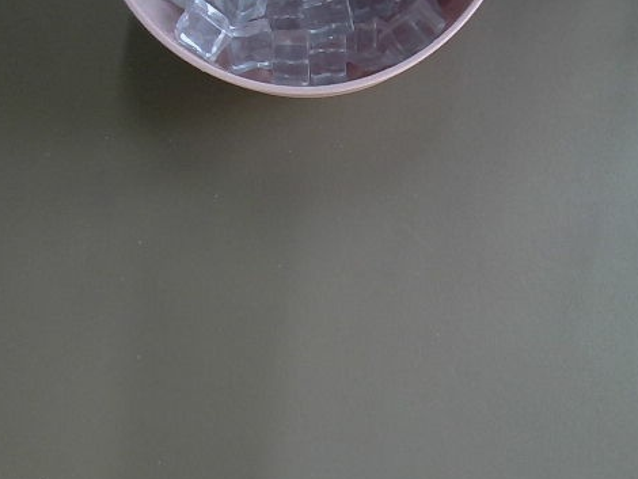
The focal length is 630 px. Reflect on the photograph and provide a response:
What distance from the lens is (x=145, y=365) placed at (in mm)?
386

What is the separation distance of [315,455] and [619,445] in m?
0.185

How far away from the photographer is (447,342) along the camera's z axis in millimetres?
381

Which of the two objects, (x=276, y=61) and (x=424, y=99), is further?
(x=424, y=99)

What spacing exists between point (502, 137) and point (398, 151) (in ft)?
0.211

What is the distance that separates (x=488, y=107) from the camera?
382mm

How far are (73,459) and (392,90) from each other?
0.298 metres

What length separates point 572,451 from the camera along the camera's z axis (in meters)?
0.378

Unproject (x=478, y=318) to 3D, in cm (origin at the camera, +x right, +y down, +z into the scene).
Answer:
(9.7, 4.8, 38.0)

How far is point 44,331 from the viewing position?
0.388 metres

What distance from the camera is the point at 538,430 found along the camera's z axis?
37.9 cm

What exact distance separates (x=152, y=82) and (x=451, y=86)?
183 mm

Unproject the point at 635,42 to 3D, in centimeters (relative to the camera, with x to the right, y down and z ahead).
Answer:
(19.4, -12.1, 37.9)

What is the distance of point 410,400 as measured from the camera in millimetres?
381

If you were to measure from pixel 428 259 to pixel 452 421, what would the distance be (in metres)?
0.099

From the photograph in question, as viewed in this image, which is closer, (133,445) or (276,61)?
(276,61)

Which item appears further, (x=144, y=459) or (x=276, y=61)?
(x=144, y=459)

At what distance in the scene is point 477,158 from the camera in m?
0.381

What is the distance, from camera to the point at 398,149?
38.3 cm

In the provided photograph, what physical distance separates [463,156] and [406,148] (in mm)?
35

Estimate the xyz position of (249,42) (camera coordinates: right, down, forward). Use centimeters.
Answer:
(-3.7, -10.5, 33.4)
